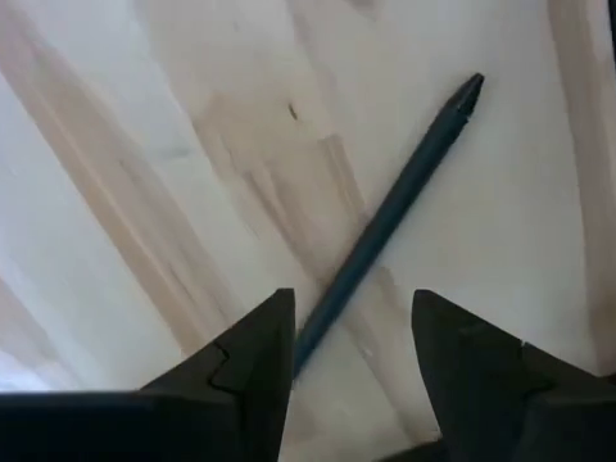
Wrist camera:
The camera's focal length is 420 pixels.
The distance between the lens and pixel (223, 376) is 61 millimeters.
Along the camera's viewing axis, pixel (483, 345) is 72 millimeters out.
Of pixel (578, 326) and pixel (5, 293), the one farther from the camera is pixel (578, 326).
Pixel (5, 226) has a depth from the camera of 150 millimeters.
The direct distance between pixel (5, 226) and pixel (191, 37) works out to 94 millimeters.
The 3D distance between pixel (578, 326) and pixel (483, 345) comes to 156 millimeters.
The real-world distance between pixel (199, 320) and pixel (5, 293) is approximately 72 millimeters.
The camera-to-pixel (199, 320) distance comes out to 170 millimeters.
